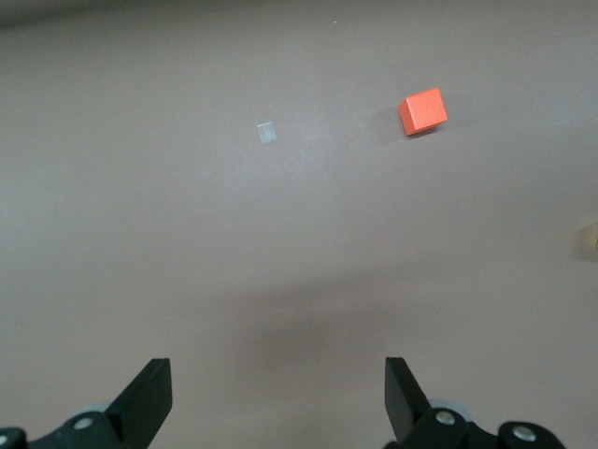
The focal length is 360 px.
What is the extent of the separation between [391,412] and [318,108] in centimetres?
50.2

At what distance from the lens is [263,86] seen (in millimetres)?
566

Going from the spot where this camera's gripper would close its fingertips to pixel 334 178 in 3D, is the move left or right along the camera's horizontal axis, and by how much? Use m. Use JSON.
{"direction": "right", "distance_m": 0.063}

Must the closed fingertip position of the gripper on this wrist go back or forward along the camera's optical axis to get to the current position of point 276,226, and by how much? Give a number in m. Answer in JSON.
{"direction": "forward", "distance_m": 0.418}

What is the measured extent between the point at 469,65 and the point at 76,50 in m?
0.617

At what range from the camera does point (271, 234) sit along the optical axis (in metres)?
0.583

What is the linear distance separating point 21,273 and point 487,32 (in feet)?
2.755

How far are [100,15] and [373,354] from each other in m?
0.693

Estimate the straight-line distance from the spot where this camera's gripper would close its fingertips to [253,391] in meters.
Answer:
0.491

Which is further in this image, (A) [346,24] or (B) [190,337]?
(B) [190,337]

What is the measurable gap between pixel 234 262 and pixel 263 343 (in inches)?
5.63

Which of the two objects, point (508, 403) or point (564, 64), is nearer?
point (564, 64)

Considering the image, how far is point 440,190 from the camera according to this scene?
1.886ft

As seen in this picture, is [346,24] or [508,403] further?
[508,403]

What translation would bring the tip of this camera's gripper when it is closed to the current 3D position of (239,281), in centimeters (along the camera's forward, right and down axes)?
(42.6, -9.1, 2.3)

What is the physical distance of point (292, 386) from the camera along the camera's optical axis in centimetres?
60.2

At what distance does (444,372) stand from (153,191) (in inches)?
22.07

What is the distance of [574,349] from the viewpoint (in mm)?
592

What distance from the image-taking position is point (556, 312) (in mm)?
587

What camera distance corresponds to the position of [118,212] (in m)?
0.584

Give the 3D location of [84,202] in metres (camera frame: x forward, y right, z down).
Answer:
(0.583, -0.352, -0.042)

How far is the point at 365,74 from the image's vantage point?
563 millimetres

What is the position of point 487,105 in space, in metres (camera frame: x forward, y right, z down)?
(0.564, 0.291, -0.193)

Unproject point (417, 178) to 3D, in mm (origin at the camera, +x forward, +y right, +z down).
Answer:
(574, 183, -80)

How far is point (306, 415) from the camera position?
1.985 feet
